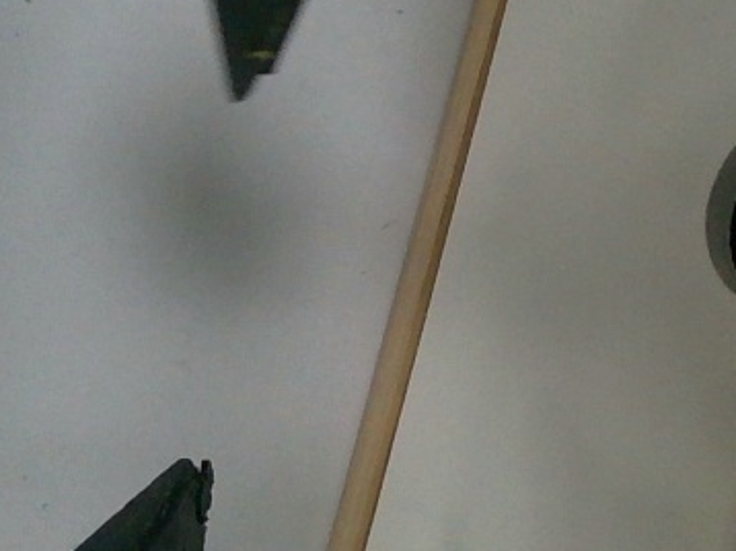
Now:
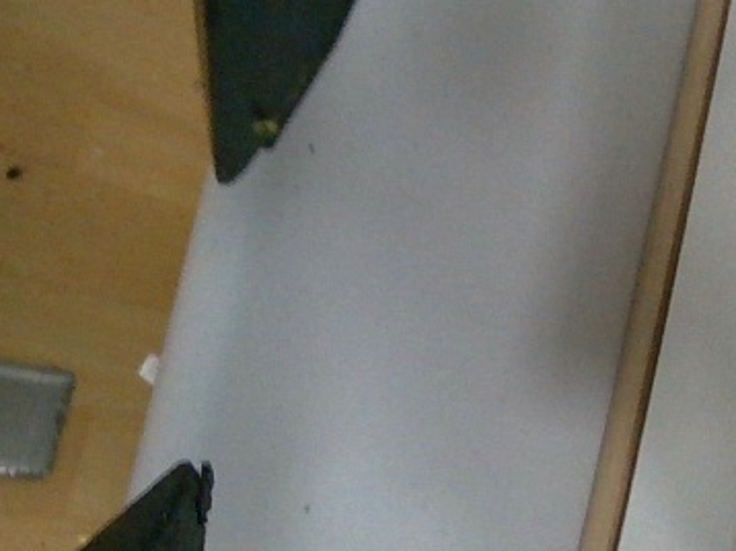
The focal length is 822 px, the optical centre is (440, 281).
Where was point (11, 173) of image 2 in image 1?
out of view
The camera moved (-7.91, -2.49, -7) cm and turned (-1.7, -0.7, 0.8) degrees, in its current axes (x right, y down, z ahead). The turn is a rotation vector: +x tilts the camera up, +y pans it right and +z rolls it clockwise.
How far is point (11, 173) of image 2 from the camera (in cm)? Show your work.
Match in image 1: out of view, so can't triangulate
Estimated depth ≈ 83.6 cm
